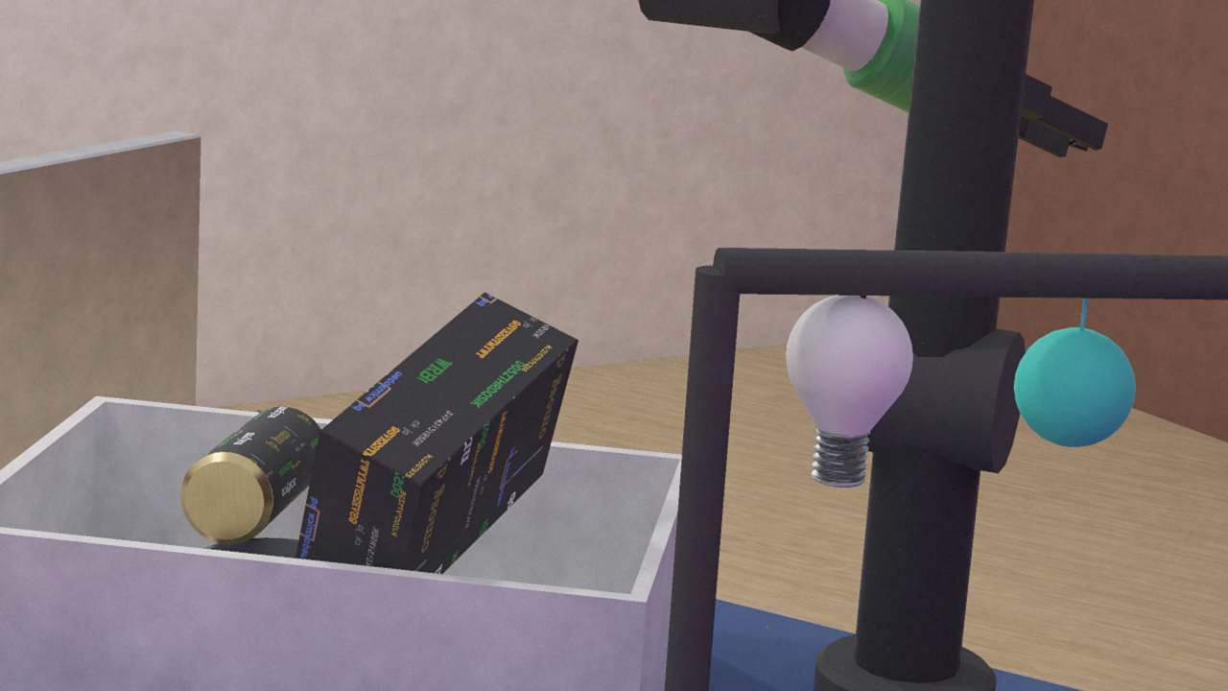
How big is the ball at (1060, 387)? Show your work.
Physical size ≈ 5.6 cm
Edge pixels: (1014, 387), (1135, 387)
Size in pixels = 1135 - 1014 = 121 px
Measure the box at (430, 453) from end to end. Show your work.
Physical size ≈ 18.9 cm
Edge pixels: (321, 560), (558, 329)
Size in pixels = sqrt((558 - 321)^2 + (560 - 329)^2) = 331 px
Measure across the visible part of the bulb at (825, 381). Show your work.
Physical size ≈ 5.0 cm
Edge pixels: (787, 365), (887, 408)
Size in pixels = sqrt((887 - 787)^2 + (408 - 365)^2) = 109 px
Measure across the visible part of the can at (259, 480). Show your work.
Physical size ≈ 5.2 cm
Edge pixels: (225, 438), (282, 509)
Size in pixels = sqrt((282 - 225)^2 + (509 - 438)^2) = 91 px
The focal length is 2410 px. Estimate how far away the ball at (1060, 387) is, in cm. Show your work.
Distance from the camera = focal length * physical size / size in pixels = 2410 * 5.6 / 121 = 111.5 cm
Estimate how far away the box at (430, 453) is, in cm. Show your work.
Distance from the camera = focal length * physical size / size in pixels = 2410 * 18.9 / 331 = 137.6 cm
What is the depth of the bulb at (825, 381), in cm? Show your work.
Distance from the camera = focal length * physical size / size in pixels = 2410 * 5.0 / 109 = 110.6 cm
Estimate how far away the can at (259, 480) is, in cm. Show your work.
Distance from the camera = focal length * physical size / size in pixels = 2410 * 5.2 / 91 = 137.7 cm
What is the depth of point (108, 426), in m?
1.51
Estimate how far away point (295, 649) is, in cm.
125.7
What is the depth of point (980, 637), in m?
3.95
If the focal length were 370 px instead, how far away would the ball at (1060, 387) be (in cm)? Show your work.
Distance from the camera = focal length * physical size / size in pixels = 370 * 5.6 / 121 = 17.1 cm
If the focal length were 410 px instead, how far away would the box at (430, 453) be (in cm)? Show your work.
Distance from the camera = focal length * physical size / size in pixels = 410 * 18.9 / 331 = 23.4 cm
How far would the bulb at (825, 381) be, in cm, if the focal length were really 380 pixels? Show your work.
Distance from the camera = focal length * physical size / size in pixels = 380 * 5.0 / 109 = 17.4 cm
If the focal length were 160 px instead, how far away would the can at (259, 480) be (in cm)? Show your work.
Distance from the camera = focal length * physical size / size in pixels = 160 * 5.2 / 91 = 9.1 cm
